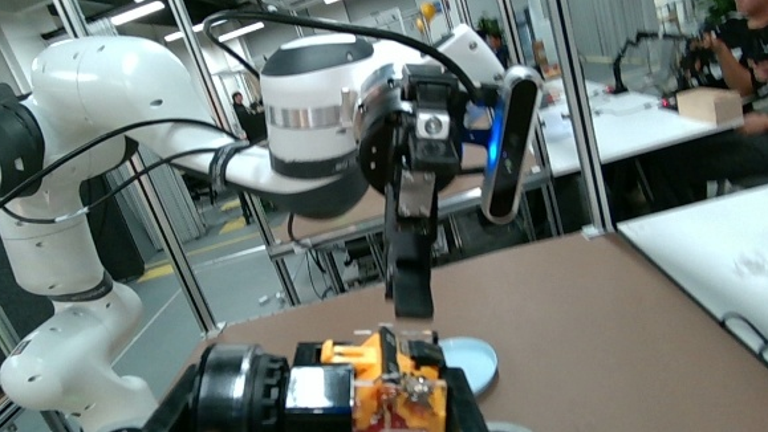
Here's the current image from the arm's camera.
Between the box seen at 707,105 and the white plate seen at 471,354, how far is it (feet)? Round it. 6
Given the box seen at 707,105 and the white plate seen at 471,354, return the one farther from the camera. box
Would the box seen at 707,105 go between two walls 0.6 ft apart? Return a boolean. True
